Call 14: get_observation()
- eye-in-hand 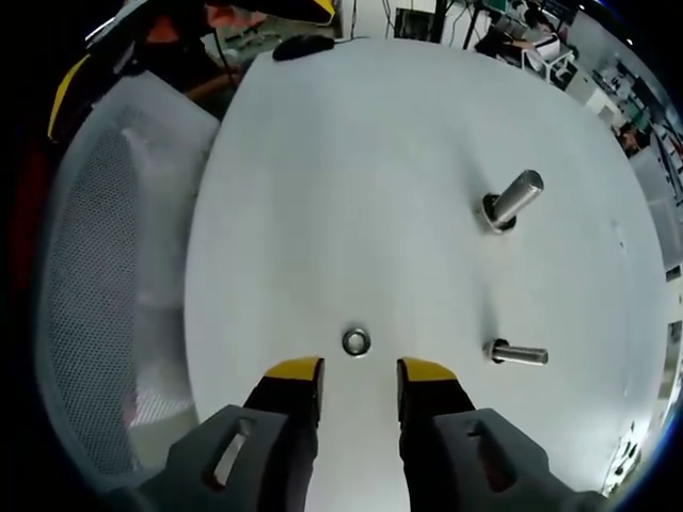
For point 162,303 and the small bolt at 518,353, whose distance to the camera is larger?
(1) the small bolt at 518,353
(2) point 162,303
2

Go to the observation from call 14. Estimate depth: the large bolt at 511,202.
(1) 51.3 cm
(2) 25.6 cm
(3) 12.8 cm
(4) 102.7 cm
3

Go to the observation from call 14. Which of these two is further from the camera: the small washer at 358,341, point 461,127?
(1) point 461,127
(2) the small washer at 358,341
1

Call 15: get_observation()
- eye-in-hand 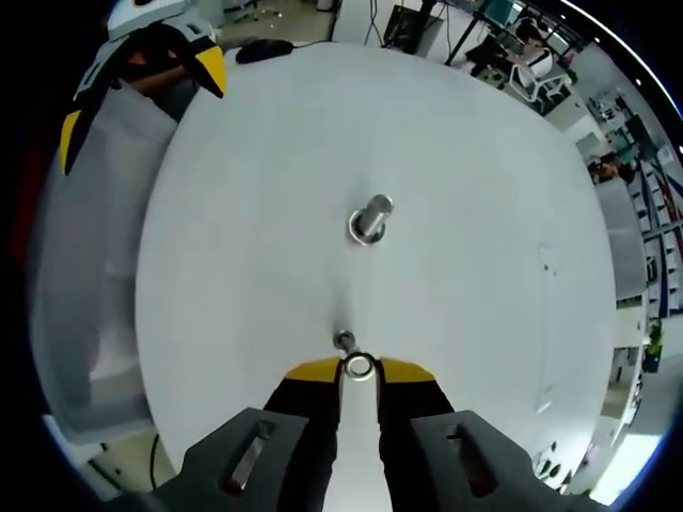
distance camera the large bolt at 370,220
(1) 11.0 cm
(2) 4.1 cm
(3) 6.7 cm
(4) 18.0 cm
4

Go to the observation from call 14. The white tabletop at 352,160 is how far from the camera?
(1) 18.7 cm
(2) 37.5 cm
1

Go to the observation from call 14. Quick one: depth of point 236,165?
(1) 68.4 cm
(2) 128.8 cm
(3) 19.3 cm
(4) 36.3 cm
3

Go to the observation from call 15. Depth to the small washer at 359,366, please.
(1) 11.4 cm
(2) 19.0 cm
1

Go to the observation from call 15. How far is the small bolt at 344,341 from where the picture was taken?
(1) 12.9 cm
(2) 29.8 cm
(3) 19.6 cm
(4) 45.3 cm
3

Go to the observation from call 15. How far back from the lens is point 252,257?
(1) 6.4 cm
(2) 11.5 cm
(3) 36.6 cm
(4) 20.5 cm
4

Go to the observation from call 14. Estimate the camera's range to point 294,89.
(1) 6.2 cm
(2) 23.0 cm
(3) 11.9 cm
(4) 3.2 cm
2

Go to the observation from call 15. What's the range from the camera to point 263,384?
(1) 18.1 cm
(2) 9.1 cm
1

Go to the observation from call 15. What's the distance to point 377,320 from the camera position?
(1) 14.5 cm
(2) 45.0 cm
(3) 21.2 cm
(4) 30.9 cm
3

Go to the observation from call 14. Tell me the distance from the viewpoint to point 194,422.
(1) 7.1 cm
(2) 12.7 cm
2

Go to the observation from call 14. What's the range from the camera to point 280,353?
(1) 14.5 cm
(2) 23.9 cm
1

